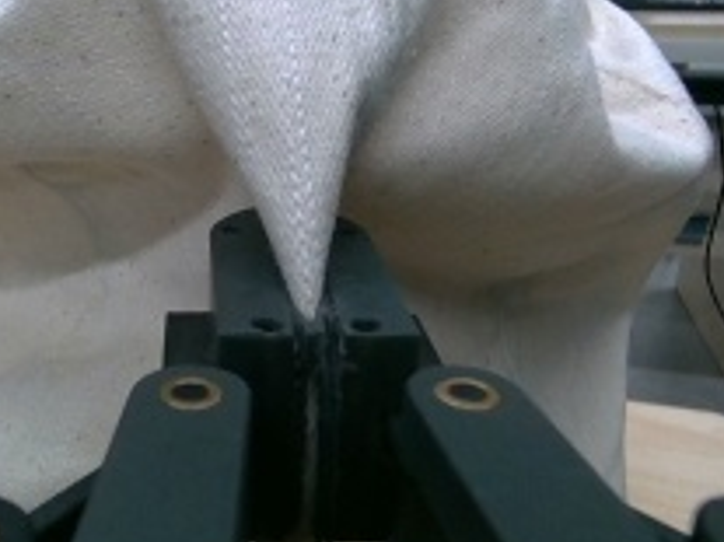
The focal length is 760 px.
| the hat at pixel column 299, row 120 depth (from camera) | 9.2 centimetres |
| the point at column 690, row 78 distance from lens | 114.7 centimetres |
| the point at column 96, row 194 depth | 12.3 centimetres |
